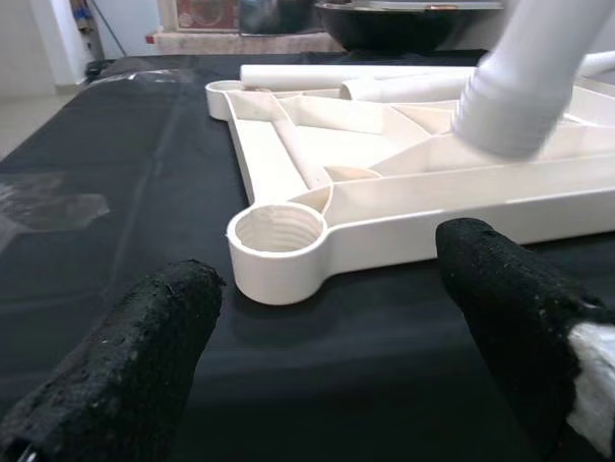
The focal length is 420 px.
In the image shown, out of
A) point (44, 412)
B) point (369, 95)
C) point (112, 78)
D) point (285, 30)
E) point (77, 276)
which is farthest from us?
point (285, 30)

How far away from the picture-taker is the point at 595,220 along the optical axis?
26.3cm

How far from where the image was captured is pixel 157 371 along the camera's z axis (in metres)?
0.07

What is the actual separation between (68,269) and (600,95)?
0.55 meters

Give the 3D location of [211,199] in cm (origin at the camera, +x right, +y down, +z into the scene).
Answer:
(-7.6, -2.4, 33.3)

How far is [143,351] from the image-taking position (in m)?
0.06

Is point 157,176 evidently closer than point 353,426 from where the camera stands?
No

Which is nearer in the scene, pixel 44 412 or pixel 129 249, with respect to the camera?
pixel 44 412

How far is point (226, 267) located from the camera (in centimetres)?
25.8

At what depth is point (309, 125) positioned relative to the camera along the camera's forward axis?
0.47m

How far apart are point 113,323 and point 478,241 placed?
0.07 m

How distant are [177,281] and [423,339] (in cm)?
15.4

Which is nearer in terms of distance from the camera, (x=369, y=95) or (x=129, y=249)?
(x=129, y=249)

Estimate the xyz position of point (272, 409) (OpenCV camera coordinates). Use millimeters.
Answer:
(-16, 82, 190)

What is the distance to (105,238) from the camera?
0.937ft

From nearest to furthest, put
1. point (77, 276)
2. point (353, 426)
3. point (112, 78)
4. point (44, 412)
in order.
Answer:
point (44, 412), point (353, 426), point (77, 276), point (112, 78)

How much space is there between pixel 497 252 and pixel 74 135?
492mm

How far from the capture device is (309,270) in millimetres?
221

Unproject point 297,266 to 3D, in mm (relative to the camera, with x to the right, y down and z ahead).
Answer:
(-5, 18, 215)

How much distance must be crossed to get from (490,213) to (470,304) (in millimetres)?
171

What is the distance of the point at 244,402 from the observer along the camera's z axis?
190 mm

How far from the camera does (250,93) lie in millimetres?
484

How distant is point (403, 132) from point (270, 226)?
0.800ft
